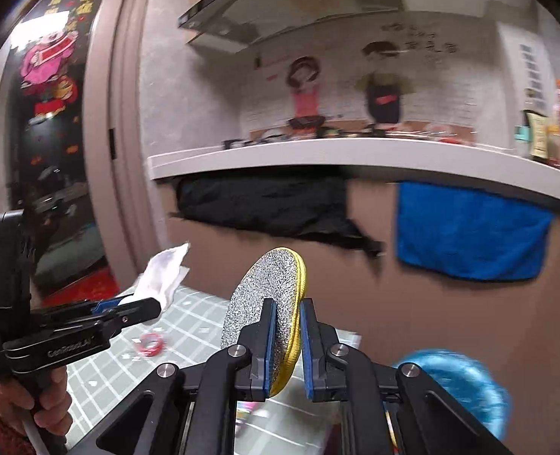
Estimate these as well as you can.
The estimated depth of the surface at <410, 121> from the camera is 784 millimeters.
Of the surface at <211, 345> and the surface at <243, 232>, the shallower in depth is the surface at <211, 345>.
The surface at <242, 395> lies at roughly 62 millimeters from the camera.
